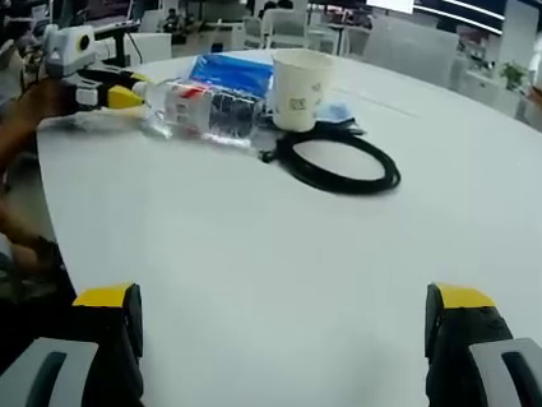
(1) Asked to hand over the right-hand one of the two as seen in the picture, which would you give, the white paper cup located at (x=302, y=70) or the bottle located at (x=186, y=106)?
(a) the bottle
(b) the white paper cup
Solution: (b)
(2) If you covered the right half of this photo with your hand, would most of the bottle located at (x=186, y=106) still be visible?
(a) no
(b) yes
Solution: (b)
